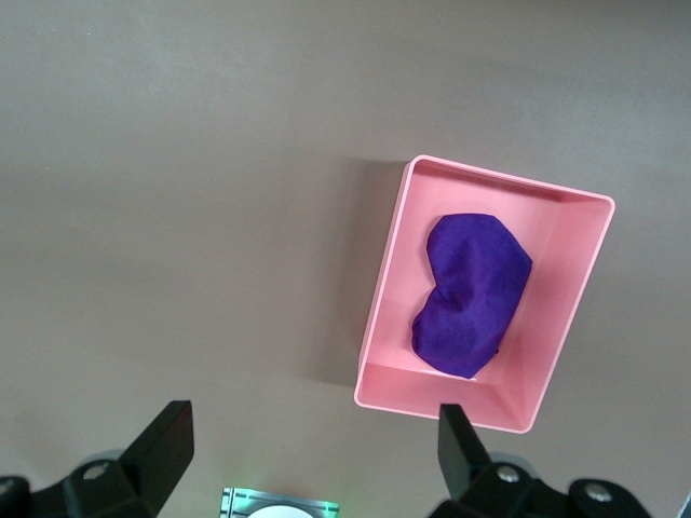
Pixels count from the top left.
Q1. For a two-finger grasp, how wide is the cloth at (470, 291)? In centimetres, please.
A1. Measured across, the cloth at (470, 291) comes to 12.3 centimetres.

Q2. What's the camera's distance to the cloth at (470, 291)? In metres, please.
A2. The cloth at (470, 291) sits 0.563 metres from the camera.

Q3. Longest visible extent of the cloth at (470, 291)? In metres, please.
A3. The object referred to as the cloth at (470, 291) is roughly 0.237 metres long.

